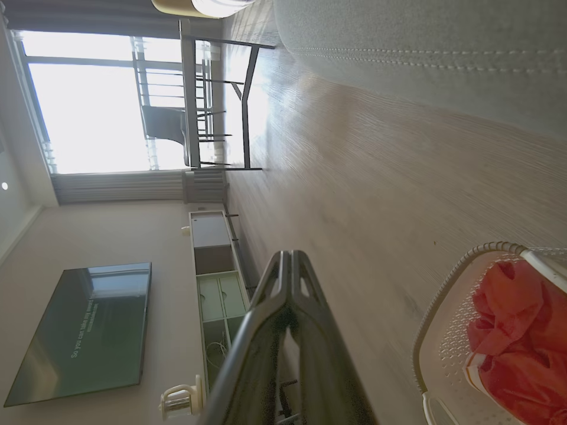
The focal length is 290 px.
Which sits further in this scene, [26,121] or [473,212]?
[26,121]

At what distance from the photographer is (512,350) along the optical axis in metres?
0.38

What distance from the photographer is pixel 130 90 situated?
130.83 inches

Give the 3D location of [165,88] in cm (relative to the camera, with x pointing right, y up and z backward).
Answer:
(-138.7, 146.0, -342.7)

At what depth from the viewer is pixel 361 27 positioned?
0.753 feet

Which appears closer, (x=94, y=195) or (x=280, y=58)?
(x=280, y=58)

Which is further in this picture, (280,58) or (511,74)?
(280,58)

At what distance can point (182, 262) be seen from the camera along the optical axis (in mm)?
2880

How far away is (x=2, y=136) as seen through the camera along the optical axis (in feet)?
9.73

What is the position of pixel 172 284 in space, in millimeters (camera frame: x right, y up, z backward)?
(-1001, -651, -2651)

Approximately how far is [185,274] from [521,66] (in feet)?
9.50

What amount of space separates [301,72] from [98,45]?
300.6 centimetres

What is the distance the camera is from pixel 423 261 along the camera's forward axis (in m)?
0.64

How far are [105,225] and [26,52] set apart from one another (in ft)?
6.37

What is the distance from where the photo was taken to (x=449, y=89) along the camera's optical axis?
0.649 ft

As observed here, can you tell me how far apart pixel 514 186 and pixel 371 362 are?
660 mm

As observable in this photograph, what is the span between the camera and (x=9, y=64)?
272.8cm

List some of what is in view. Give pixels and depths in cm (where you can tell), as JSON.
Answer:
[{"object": "low cabinet", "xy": [215, 277], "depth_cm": 214.2}, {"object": "wall television", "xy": [81, 330]}, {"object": "dark-framed table", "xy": [217, 105]}, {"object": "laundry basket", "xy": [454, 330], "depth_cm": 43.7}]
